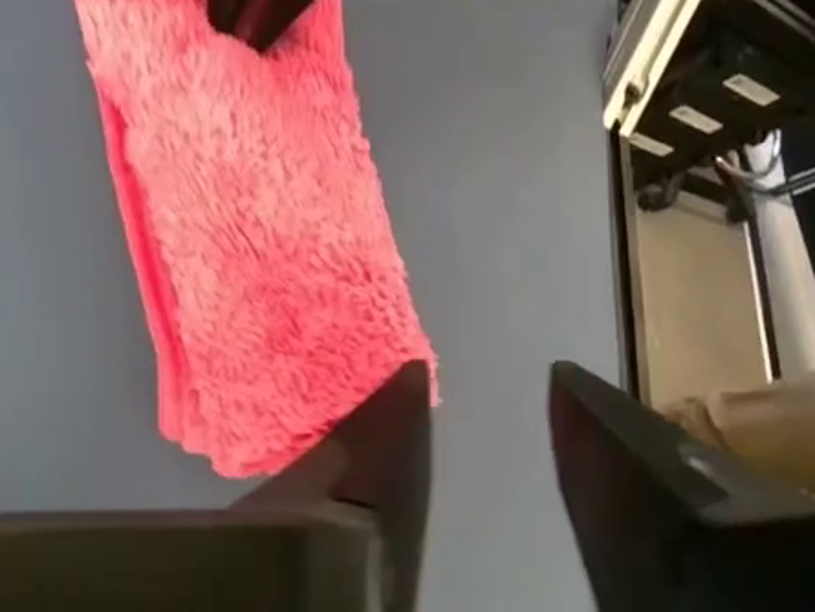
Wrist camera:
To get to the small white tag seen at (742, 83), does the bright pink terry towel seen at (286, 328) need to travel up or down in the frame? up
Which horizontal side of the robot's hand does the bright pink terry towel seen at (286, 328) occupy in the photo? left
Horizontal direction for moving the small white tag seen at (742, 83) to the bright pink terry towel seen at (286, 328)? (left/right) left
The bright pink terry towel seen at (286, 328) is fixed. To meet it, should the small white tag seen at (742, 83) go farther from the camera or closer to the camera? Reply with one of those two words. closer
